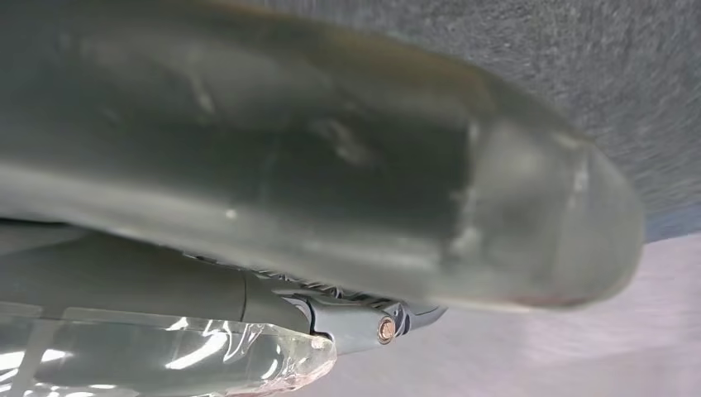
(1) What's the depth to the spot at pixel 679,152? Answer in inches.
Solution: 32.8
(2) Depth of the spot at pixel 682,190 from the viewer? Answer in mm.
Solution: 888
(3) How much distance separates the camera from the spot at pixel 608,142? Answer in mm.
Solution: 827
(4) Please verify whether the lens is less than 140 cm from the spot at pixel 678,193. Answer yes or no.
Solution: Yes
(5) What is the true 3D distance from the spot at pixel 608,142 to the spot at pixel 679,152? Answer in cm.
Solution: 16.9
